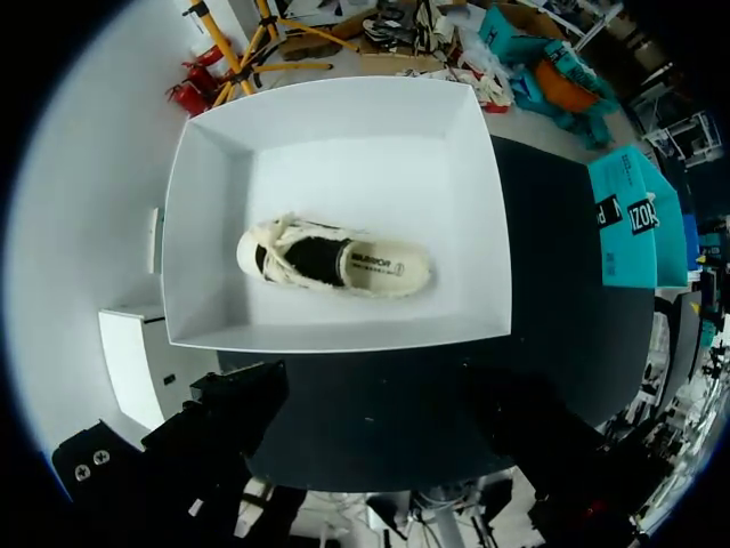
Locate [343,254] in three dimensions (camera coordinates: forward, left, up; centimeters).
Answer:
(25.8, 3.0, 2.9)

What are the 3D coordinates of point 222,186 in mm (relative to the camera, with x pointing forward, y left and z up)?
(320, 246, 156)

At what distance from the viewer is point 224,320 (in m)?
0.327

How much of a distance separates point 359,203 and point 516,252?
0.265 m

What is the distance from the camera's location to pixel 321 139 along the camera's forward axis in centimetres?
33.5

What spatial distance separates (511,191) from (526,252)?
0.360ft

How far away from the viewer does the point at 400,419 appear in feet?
1.135

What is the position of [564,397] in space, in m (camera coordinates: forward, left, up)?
(0.351, -0.415, -0.252)

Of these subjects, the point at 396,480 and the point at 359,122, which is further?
the point at 396,480

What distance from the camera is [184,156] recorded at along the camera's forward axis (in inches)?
8.44

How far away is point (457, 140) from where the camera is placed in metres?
0.281

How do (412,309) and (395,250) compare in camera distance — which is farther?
(412,309)

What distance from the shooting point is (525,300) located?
0.348m

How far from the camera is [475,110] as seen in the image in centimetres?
20.9

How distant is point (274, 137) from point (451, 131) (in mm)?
272

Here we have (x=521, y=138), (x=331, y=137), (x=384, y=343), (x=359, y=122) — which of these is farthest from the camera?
(x=521, y=138)

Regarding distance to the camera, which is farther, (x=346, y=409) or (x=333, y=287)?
(x=346, y=409)

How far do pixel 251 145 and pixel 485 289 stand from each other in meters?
0.407

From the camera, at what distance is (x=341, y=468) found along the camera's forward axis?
347 mm

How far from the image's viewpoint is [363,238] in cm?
26.3

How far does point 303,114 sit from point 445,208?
0.247 metres

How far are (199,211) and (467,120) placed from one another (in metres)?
0.380

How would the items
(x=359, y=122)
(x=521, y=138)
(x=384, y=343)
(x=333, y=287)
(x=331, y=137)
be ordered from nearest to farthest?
(x=384, y=343) < (x=333, y=287) < (x=359, y=122) < (x=331, y=137) < (x=521, y=138)
